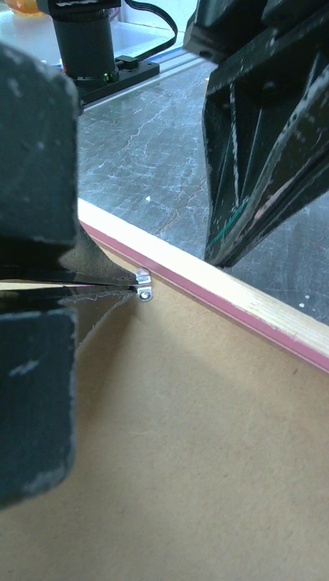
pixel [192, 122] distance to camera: 31.0 centimeters.
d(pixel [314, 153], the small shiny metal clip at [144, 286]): 9.4 centimeters.
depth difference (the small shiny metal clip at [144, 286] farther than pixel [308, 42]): 6.9 centimeters.
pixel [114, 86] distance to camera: 36.1 centimeters.
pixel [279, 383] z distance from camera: 12.4 centimeters.
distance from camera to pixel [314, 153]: 9.9 centimeters.
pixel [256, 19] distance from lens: 11.2 centimeters.
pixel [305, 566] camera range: 9.0 centimeters.
